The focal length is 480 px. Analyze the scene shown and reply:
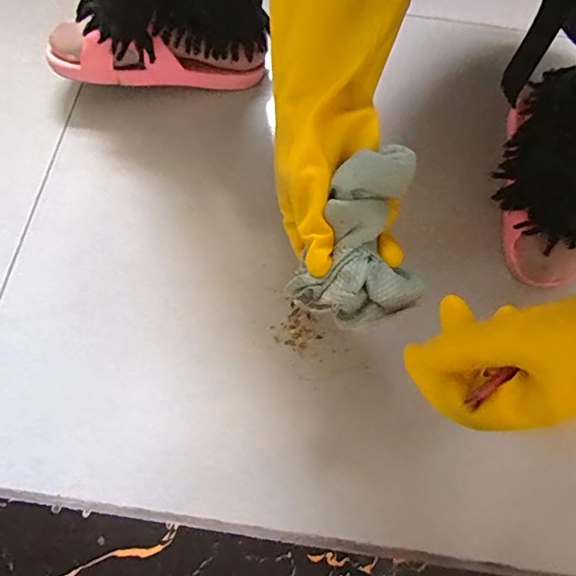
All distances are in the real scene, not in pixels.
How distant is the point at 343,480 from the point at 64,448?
23.9cm

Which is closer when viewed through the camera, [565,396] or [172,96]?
[565,396]

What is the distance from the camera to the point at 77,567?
370mm

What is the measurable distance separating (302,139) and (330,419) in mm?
240

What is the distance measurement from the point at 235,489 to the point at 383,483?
0.407 feet

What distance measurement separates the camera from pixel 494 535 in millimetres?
384

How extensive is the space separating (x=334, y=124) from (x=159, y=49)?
0.263m

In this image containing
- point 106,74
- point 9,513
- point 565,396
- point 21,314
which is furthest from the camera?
point 106,74

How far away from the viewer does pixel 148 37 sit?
47.1cm

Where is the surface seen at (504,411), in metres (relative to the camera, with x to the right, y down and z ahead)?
(0.127, 0.072, 0.275)

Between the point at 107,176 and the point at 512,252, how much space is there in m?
0.411

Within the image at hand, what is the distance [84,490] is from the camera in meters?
0.398

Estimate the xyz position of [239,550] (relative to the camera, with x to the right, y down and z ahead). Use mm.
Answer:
(-38, 207, 376)

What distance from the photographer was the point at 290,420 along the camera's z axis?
1.386ft

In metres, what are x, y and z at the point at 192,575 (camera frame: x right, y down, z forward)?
(-0.073, 0.221, 0.367)

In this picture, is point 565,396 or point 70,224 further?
point 70,224

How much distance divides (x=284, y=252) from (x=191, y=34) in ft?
0.771

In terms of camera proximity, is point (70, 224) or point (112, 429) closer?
point (112, 429)

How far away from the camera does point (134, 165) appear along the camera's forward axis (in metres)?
0.512

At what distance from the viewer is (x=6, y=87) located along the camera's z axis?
550 mm

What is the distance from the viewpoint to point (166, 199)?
0.501 metres

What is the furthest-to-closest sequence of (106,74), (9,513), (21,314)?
(106,74), (21,314), (9,513)

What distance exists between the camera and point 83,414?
427 millimetres
